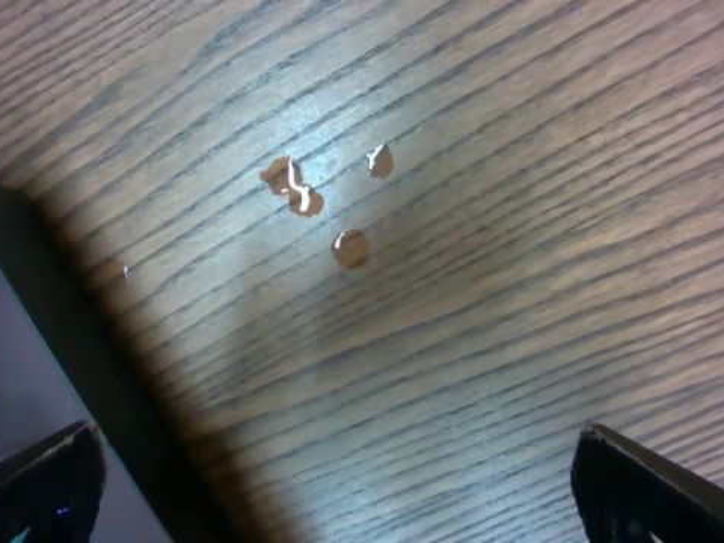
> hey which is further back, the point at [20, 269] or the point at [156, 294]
point at [156, 294]
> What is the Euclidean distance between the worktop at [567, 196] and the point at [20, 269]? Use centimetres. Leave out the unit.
18.1
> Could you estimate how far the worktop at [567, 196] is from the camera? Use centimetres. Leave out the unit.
16.9
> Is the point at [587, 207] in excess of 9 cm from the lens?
Yes
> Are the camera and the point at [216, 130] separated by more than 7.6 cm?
Yes
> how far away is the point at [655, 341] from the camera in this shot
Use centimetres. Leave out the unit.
17.7
